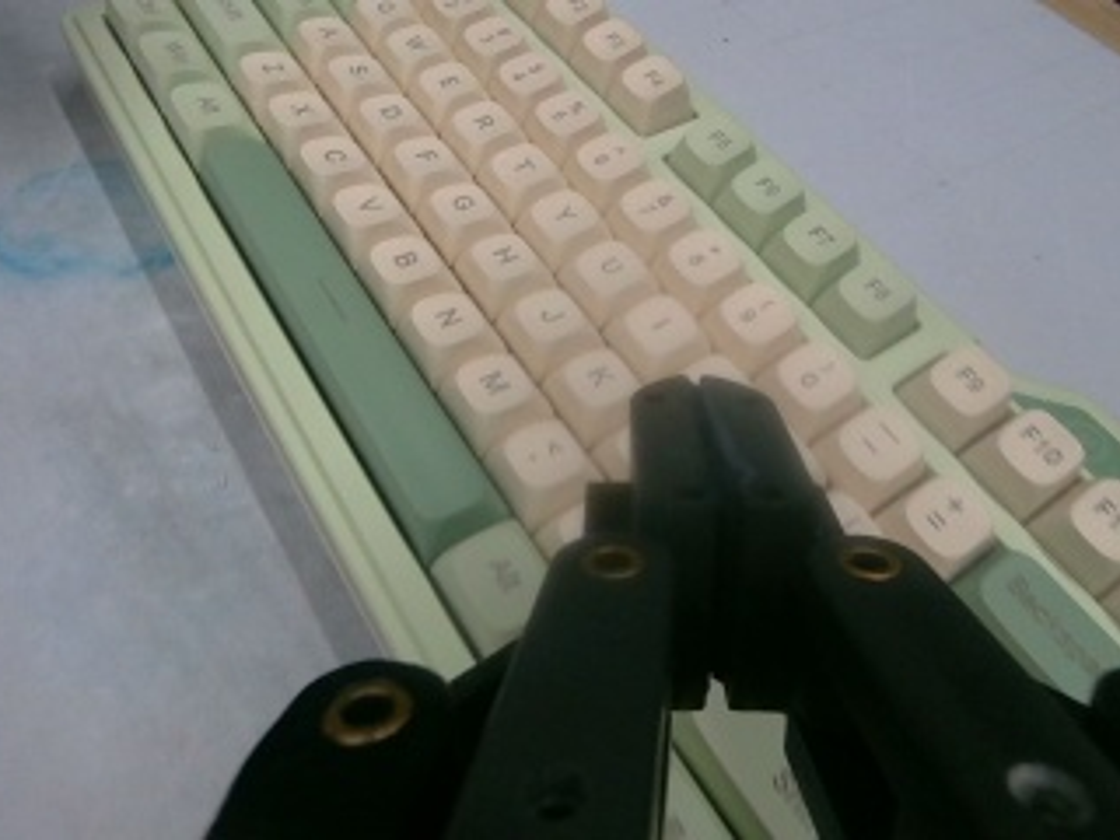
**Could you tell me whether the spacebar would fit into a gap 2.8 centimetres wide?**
yep

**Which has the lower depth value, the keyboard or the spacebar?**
the spacebar

